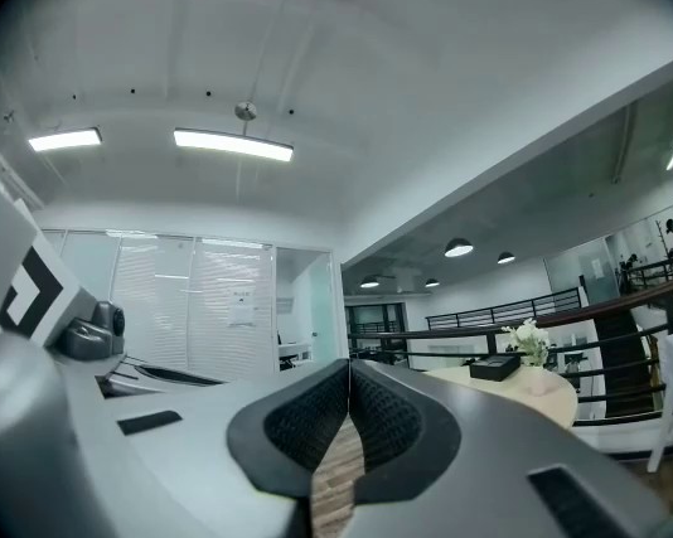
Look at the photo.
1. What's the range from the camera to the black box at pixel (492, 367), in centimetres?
72 centimetres
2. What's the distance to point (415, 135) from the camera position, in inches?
68 inches
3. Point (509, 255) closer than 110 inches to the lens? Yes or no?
No
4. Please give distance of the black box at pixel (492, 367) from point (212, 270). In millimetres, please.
2823 millimetres
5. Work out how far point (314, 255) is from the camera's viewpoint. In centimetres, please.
307 centimetres
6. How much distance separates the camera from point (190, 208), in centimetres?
229 centimetres
